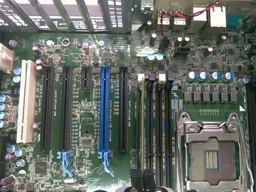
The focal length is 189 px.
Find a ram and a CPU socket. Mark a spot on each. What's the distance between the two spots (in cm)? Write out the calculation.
Ram: at (142, 126), depth ≈ 20.3 cm
CPU socket: at (212, 156), depth ≈ 20.4 cm
Difference across the image ≈ 8.3 cm
Depth difference = 20.4 − 20.3 = 0.1 cm
Straight-line distance = √(difference across the image² + depth difference²) = √(8.3² + 0.1²) = 8.3 cm
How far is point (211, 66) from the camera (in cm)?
21.8
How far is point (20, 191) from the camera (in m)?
0.20
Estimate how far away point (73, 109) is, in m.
0.21
